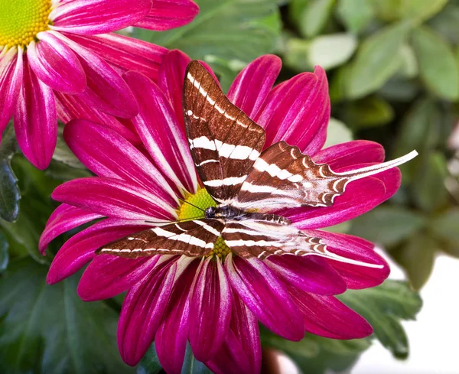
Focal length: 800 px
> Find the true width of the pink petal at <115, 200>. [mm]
10mm
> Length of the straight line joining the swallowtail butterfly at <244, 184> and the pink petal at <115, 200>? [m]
0.035m
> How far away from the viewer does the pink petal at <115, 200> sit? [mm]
215mm
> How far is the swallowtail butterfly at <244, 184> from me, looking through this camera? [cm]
21.5cm
